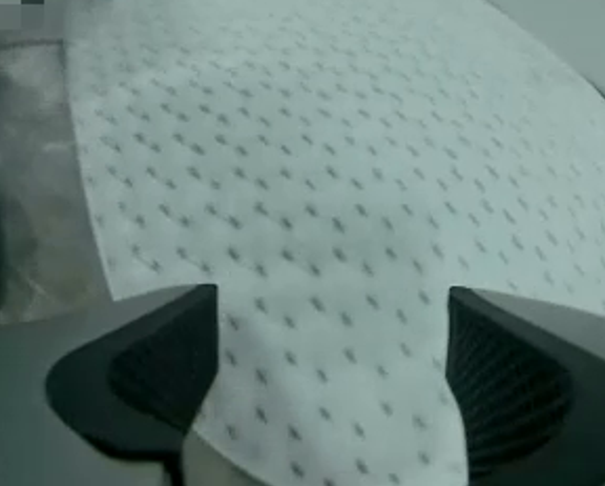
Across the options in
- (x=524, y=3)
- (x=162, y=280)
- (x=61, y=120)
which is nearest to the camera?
(x=162, y=280)

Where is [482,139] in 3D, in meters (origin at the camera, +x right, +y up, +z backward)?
(0.115, 0.060, -0.176)

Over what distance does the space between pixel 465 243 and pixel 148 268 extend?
0.15 meters

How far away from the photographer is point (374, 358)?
0.14m

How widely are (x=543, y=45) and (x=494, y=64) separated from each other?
0.279 ft

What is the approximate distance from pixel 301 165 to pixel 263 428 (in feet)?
0.40

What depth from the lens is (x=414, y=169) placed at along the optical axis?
167 mm

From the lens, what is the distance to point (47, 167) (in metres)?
0.16

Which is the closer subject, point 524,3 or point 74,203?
point 74,203

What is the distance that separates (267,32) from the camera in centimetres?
20.2

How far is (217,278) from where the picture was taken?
15.1cm

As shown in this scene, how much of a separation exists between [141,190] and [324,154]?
0.10 meters

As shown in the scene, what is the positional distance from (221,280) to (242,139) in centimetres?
7.7

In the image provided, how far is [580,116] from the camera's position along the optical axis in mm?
186

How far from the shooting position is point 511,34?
0.22 m

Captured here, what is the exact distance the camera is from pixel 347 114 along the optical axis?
0.18 metres

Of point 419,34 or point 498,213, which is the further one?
point 419,34

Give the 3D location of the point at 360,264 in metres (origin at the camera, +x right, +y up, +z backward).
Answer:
(0.027, -0.010, -0.151)

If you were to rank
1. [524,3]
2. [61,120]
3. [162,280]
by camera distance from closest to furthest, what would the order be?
1. [162,280]
2. [61,120]
3. [524,3]

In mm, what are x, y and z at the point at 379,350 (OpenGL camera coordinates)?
(32, -47, -139)

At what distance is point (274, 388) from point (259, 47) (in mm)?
207

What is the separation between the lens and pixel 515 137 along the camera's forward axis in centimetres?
17.7

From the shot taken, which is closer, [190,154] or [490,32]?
[190,154]
